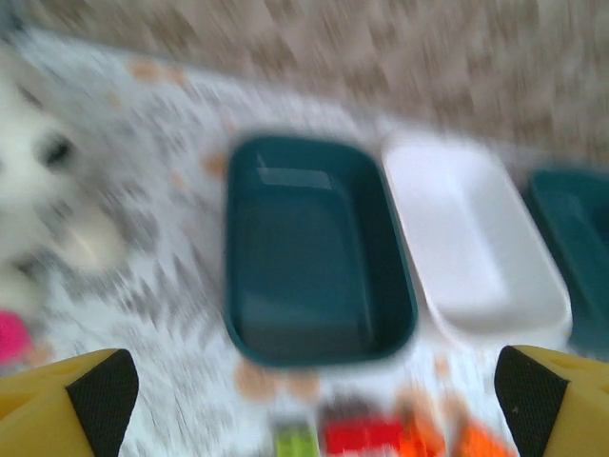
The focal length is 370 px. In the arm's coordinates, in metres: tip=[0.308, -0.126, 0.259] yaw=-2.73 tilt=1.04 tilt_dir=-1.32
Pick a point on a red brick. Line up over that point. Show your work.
Red brick: pixel (366, 436)
Going straight down, the gripper lands at: (234, 432)
Offset right in the image ≈ 0.100 m
Offset up in the image ≈ -0.004 m
Image right, in the arm's axes = (cos(yaw), sin(yaw)) = (cos(-2.73), sin(-2.73)) = (-0.916, -0.400)
Image up, in the arm's axes = (-sin(yaw), cos(yaw)) = (0.400, -0.916)
Move = offset right × image right + offset up × image up = 0.100 × (-0.916, -0.400) + (-0.004) × (0.400, -0.916) = (-0.093, -0.036) m
Goal = tip + move = (0.308, -0.126) + (-0.093, -0.036) = (0.215, -0.162) m
Distance to move = √((-0.093)² + (-0.036)²) = 0.100 m
Lined up already (within 0.02 m)? 0.100 ≥ 0.02, so no
